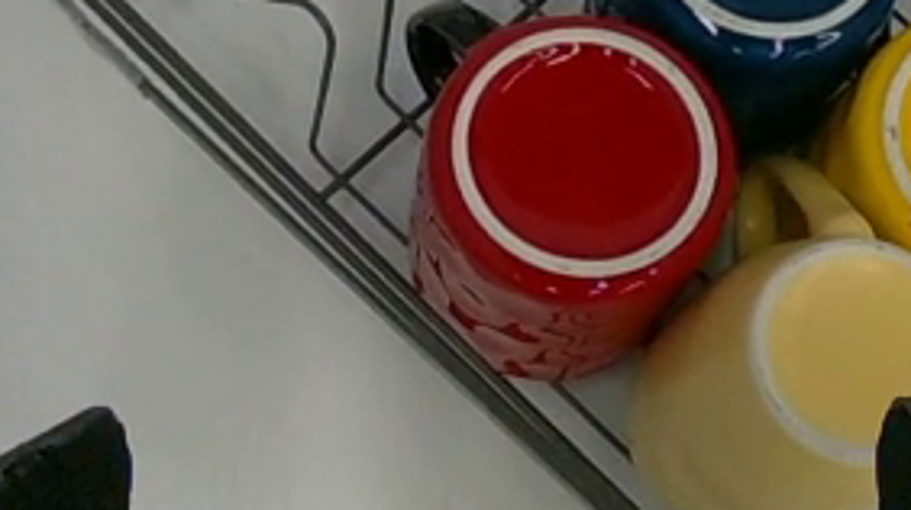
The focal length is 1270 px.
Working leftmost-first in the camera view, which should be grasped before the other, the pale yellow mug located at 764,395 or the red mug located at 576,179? the red mug
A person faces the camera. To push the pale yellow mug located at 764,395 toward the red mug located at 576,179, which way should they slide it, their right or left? right
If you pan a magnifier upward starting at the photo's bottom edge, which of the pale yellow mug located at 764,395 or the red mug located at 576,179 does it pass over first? the pale yellow mug
